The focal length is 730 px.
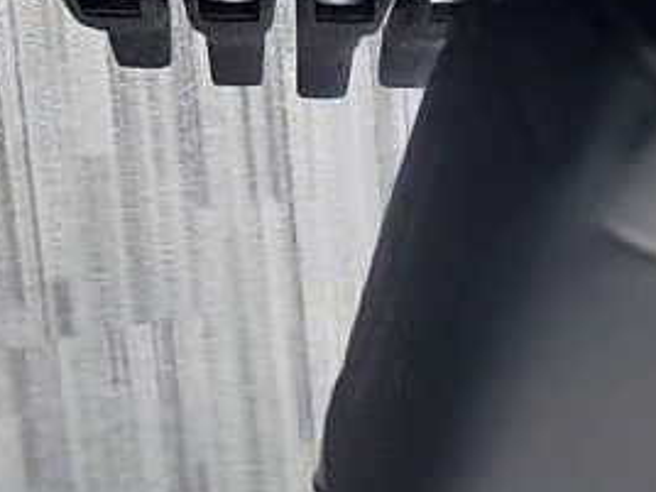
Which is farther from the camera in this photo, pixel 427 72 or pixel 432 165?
pixel 427 72

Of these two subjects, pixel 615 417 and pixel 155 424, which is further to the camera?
pixel 155 424

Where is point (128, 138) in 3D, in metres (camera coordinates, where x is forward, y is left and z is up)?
(0.610, 0.171, 0.092)

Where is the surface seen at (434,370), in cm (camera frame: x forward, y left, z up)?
(5.4, -0.7, -0.9)

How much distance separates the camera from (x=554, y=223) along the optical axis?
4.5cm

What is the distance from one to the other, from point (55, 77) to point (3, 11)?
6.3 centimetres

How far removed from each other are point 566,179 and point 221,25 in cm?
9.5

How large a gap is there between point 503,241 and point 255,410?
2.238 feet

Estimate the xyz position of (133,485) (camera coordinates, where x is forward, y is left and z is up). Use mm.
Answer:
(653, 169, -205)

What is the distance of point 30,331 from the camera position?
0.591 m

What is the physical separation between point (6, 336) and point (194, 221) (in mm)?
179

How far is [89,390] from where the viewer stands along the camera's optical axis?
62.2 cm

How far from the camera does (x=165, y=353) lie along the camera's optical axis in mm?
653

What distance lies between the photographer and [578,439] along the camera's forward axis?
50mm

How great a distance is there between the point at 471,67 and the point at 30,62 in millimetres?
583

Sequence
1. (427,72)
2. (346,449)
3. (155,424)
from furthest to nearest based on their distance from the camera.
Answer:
(155,424) → (427,72) → (346,449)

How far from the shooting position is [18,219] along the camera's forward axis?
1.879 feet

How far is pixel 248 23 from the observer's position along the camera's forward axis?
126 millimetres

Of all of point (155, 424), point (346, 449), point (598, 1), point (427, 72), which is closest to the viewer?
point (598, 1)

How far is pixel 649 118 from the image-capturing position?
41 mm

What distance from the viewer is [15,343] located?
0.586 meters
